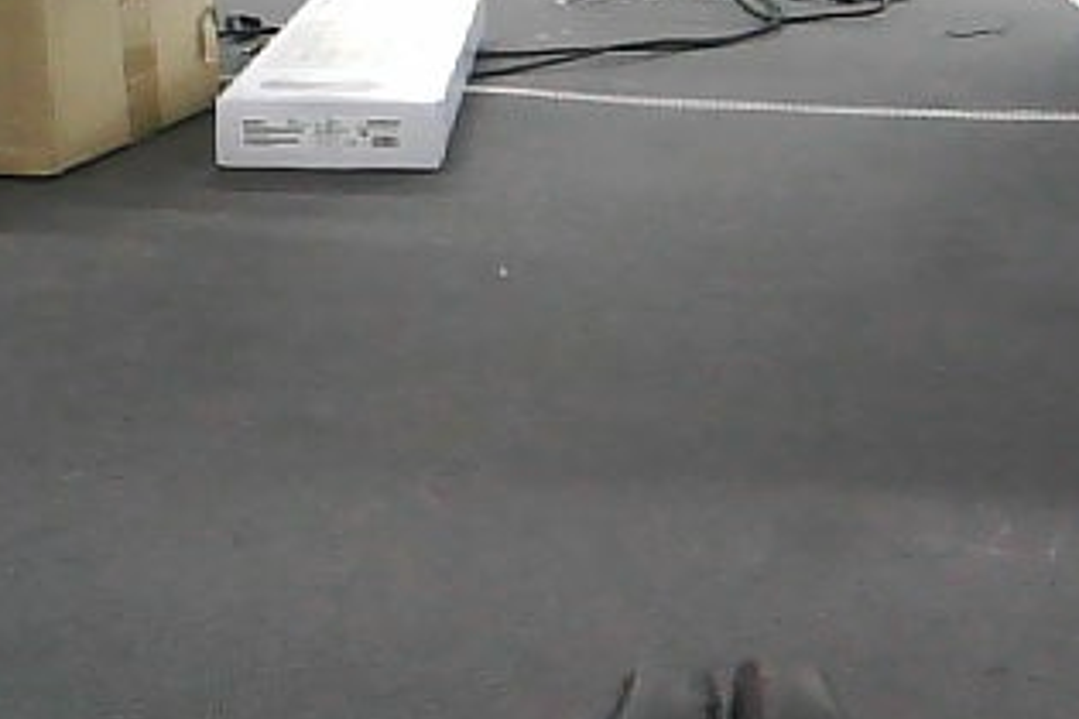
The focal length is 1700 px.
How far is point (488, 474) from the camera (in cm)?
63.1
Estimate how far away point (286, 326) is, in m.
0.78
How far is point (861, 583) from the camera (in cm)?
55.6
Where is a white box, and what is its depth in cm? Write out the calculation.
Location: (357, 87)
Edges: (241, 73), (467, 73)
Span in pixels = 467 - 241 = 226 px
True span ≈ 14.7 cm
Depth = focal length × true span / span in pixels = 1700 × 14.7 / 226 = 110.6 cm
